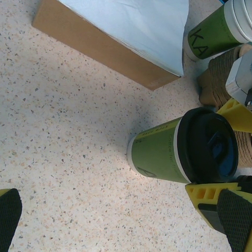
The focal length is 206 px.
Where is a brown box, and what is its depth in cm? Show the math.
Location: (101, 49)
Endpoints: (37, 8), (164, 85)
Apparent size = sqrt((164 - 37)^2 + (85 - 8)^2) = 149 px
True size ≈ 20.1 cm
Depth = focal length * true size / apparent size = 206 * 20.1 / 149 = 27.8 cm
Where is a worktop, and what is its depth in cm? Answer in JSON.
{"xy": [27, 103], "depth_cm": 22.7}
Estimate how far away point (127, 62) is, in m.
0.281
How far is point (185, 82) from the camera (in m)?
0.406
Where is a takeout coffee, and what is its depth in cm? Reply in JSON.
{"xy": [156, 152], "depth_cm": 23.2}
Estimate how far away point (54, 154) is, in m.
0.234
